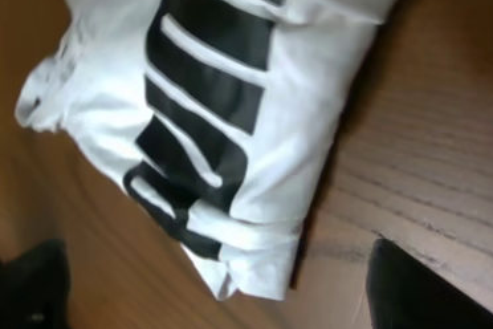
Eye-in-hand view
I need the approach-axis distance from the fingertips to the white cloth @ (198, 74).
10.6 centimeters

